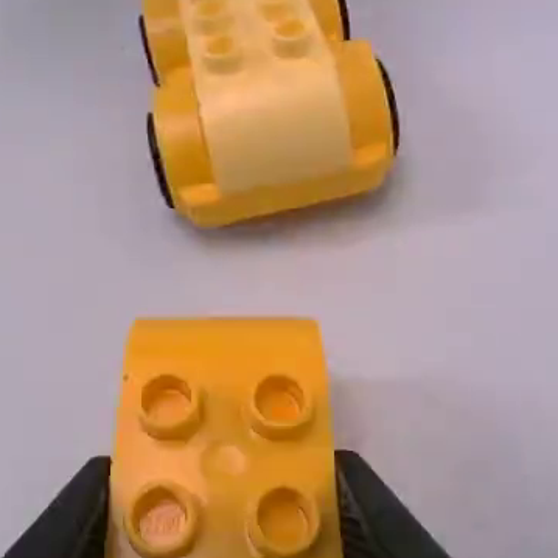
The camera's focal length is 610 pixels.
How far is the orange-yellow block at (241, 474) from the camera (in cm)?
8.5
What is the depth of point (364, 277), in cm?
14.9
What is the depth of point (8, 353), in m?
0.157
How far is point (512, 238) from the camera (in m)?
0.147
